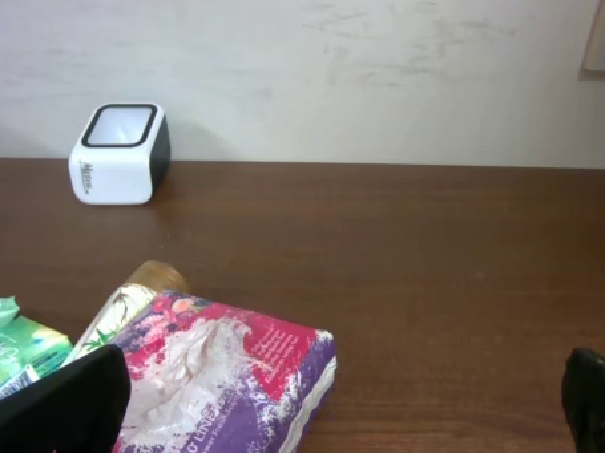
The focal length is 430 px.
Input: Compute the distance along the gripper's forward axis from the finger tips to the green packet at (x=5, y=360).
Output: The green packet at (x=5, y=360): 5.1 in.
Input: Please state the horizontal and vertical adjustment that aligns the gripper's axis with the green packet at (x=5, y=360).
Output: The gripper should go 8.2 in to the left and 4.8 in down.
